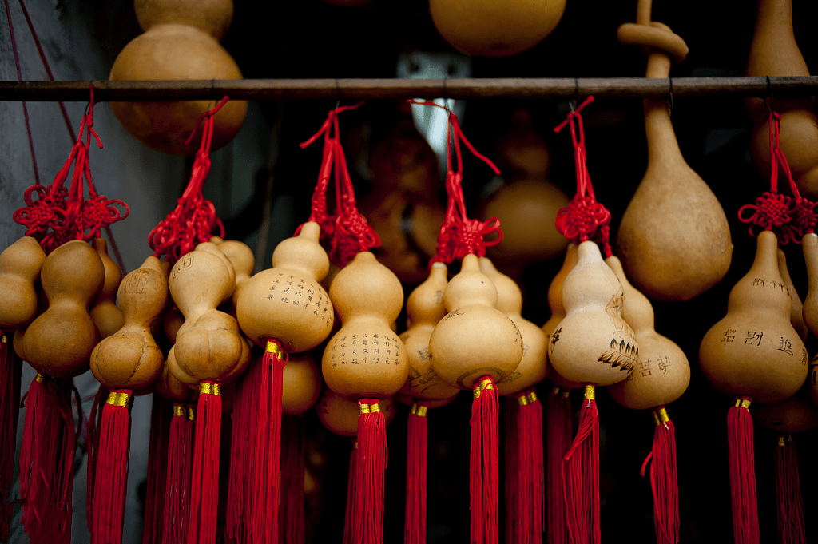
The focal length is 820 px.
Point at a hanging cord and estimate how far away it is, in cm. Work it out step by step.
Pixel: (191, 204)
Edges: (174, 263), (224, 97)
Size in the image = √((224 − 174)² + (263 − 97)²) = 173 px
True size ≈ 13.3 cm
Distance from the camera = focal length × true size / size in the image = 820 × 13.3 / 173 = 63.0 cm
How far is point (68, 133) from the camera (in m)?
0.802
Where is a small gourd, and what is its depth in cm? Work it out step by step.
Pixel: (756, 335)
Edges: (752, 399), (765, 231)
Size in the image = √((765 − 752)² + (399 − 231)²) = 169 px
True size ≈ 12.2 cm
Distance from the camera = focal length × true size / size in the image = 820 × 12.2 / 169 = 59.2 cm
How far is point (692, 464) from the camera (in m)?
0.720
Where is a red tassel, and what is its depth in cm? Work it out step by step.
Pixel: (178, 474)
Edges: (173, 543), (183, 404)
Size in the image = √((183 − 173)² + (543 − 404)²) = 139 px
True size ≈ 10.1 cm
Distance from the camera = focal length × true size / size in the image = 820 × 10.1 / 139 = 59.6 cm
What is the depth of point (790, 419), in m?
0.605
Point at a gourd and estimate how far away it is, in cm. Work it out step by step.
Pixel: (421, 335)
Edges: (422, 399), (433, 263)
Size in the image = √((433 − 422)² + (399 − 263)²) = 136 px
True size ≈ 10.2 cm
Distance from the camera = focal length × true size / size in the image = 820 × 10.2 / 136 = 61.5 cm
